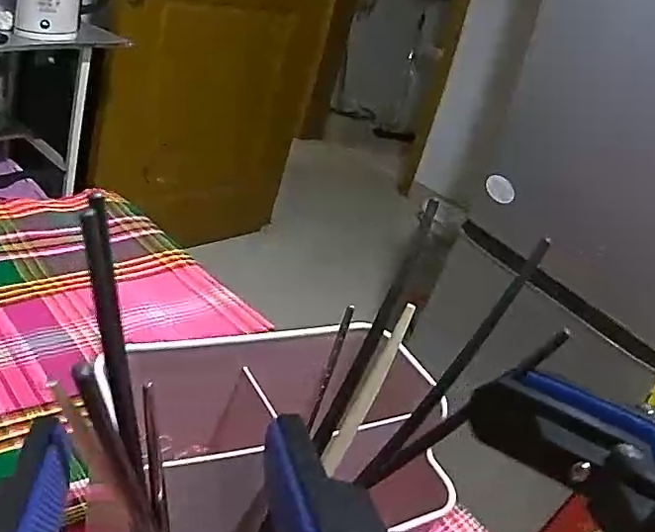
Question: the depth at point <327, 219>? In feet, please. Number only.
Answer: 8.5

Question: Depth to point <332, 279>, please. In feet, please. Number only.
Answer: 7.0

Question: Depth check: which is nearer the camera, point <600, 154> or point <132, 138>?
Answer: point <600, 154>

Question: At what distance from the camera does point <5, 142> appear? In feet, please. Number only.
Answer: 4.6

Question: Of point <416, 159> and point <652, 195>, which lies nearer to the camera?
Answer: point <652, 195>

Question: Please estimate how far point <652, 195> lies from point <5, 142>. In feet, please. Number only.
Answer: 4.9

